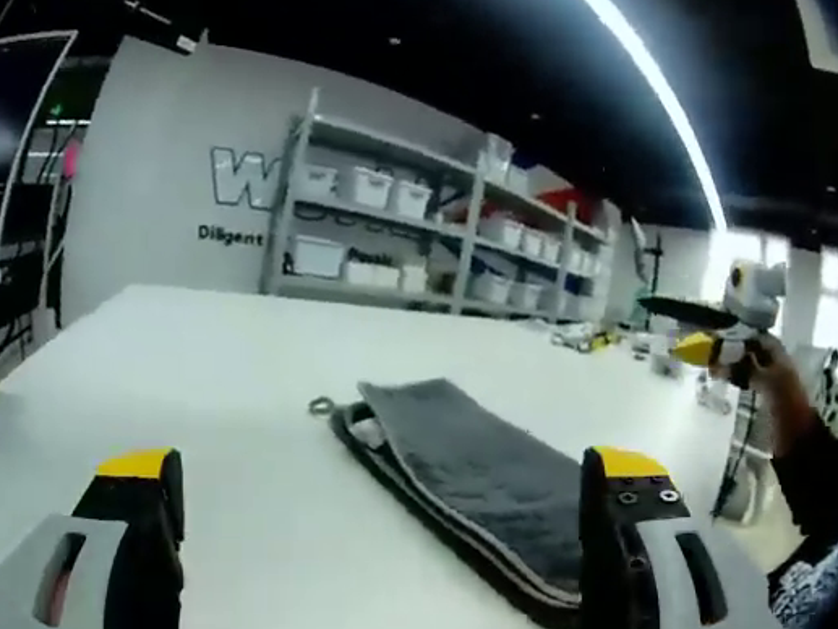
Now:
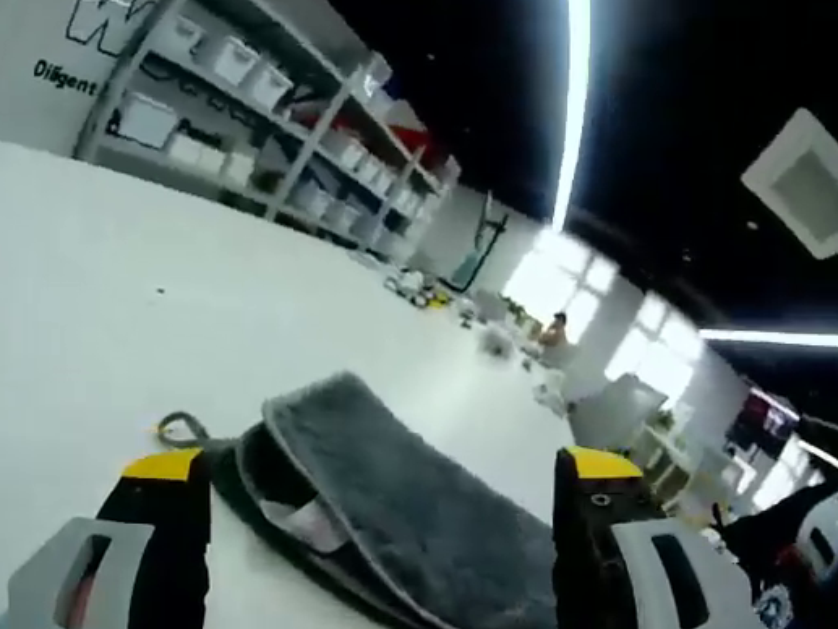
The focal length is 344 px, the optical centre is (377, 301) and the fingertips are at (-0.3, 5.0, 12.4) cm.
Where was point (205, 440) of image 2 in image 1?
[331, 407]
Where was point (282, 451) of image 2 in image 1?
[374, 414]
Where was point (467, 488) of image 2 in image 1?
[529, 449]
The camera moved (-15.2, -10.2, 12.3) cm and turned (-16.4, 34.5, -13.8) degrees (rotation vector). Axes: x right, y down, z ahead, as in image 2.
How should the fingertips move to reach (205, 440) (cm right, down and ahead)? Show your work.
Same point in image 1: (331, 407)
Lens distortion: too large to triangulate
Depth by eye ≈ 18.1 cm
Right of the camera ≈ -10.6 cm
Down from the camera ≈ 8.5 cm
Offset = (right, down, depth) − fingertips = (-10.6, 8.5, 18.1) − (-0.3, 5.0, 12.4) = (-10.3, 3.5, 5.7) cm
Between the fingers? no
